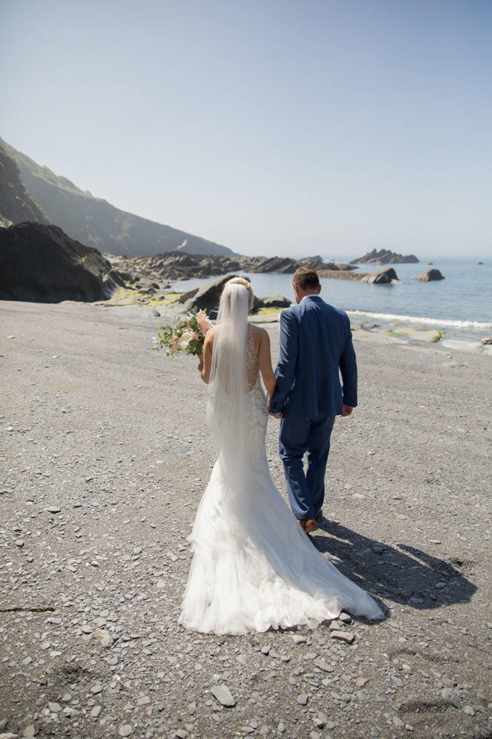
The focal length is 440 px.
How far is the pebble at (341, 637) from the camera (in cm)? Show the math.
Edges: (331, 632), (354, 639)
Real size ≈ 17.8 cm
Apparent size = √((354 − 331)² + (639 − 632)²) = 24 px
Distance from the camera = focal length × real size ÷ apparent size = 440 × 17.8 ÷ 24 = 326.3 cm
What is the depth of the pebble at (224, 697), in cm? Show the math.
Edges: (217, 685), (229, 707)
Real size ≈ 15.4 cm
Apparent size = √((229 − 217)² + (707 − 685)²) = 25 px
Distance from the camera = focal length × real size ÷ apparent size = 440 × 15.4 ÷ 25 = 271.0 cm
